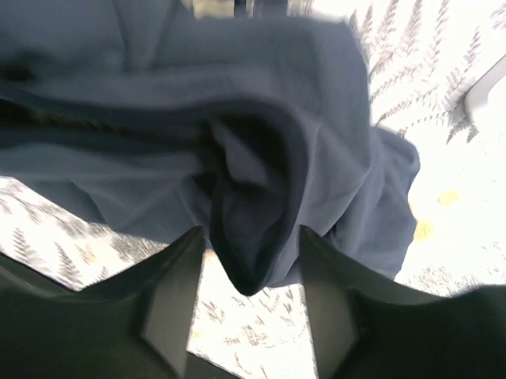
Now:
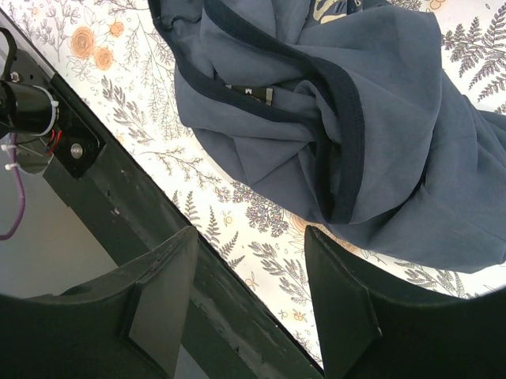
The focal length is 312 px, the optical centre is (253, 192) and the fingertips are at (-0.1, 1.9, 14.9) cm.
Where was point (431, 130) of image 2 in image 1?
[358, 186]
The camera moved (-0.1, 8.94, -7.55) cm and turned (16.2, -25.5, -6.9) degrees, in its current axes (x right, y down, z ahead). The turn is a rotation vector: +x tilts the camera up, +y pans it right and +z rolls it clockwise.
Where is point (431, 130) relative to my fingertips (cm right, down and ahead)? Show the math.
Same point in image 1: (358, 186)
Lens distortion: small
Without the rotation = (358, 186) rotated by (-16.2, 25.5, 6.9) degrees = (561, 320)
Parallax in y = 320 - 130 = 190 px
Pixels from centre = 320 - 192 = 128 px
Depth = (focal length * move down - pixels from centre * move ahead) / parallax = (312 * 8.94 - 128 * (-7.55)) / 190 = (2789.28 - (-966.4)) / 190 = 3755.68 / 190 = 19.8 cm
Right of the camera = (x - centre x) * depth / focal length = (431 - 253) * 19.8 / 312 = 11.3 cm
Down from the camera = (y - centre y) * depth / focal length = (130 - 192) * 19.8 / 312 = -3.9 cm
From the fingertips = (right, down, depth) - fingertips = (11.3, -3.9, 19.8) - (-0.1, 1.9, 14.9) = (11.4, -5.8, 4.9) cm
Between the fingers? no
